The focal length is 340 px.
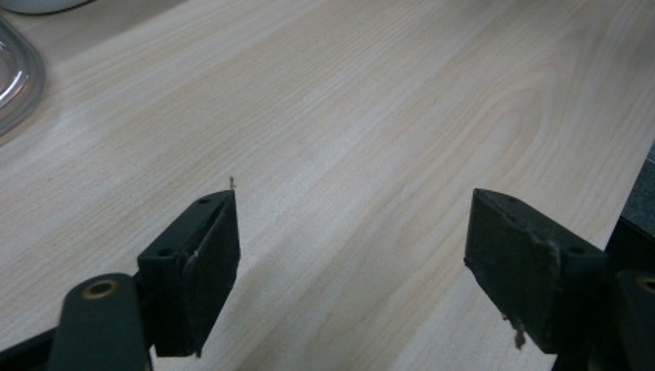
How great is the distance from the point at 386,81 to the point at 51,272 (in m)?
0.164

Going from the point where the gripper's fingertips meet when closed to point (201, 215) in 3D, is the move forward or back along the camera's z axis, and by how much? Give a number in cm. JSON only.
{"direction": "back", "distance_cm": 3.7}

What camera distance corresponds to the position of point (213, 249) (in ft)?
0.244

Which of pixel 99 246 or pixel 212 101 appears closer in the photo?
pixel 99 246

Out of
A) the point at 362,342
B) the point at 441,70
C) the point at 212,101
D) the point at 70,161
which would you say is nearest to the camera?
the point at 362,342

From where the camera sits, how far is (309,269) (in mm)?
125

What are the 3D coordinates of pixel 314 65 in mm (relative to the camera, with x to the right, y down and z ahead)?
(-7, -63, 176)

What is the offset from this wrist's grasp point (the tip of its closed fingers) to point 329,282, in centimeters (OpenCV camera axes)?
(-0.9, 2.8, 1.0)

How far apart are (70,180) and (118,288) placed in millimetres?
98

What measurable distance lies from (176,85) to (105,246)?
80mm

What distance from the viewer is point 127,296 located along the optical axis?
5.8 cm

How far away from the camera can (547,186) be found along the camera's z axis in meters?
0.154

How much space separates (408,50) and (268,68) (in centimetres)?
8.0

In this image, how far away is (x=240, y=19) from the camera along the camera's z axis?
0.613ft

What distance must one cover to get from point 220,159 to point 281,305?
0.066 meters

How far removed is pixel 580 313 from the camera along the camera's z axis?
6.4 centimetres

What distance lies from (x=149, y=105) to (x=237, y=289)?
0.095m

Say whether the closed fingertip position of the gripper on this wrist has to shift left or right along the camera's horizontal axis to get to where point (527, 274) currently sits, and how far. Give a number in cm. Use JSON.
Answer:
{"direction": "right", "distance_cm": 3.3}

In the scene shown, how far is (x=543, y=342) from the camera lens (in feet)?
0.222

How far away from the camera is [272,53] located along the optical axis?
17.7 centimetres

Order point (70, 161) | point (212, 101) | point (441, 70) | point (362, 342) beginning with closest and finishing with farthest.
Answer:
point (362, 342)
point (70, 161)
point (212, 101)
point (441, 70)

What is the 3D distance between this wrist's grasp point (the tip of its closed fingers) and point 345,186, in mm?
31

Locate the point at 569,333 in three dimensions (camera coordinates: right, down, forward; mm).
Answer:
(48, 29, 66)

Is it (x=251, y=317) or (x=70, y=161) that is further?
(x=70, y=161)

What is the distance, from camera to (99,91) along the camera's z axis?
6.04 inches

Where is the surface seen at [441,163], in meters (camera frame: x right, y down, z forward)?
(0.052, -0.010, 0.155)

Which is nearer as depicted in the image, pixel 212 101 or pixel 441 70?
pixel 212 101
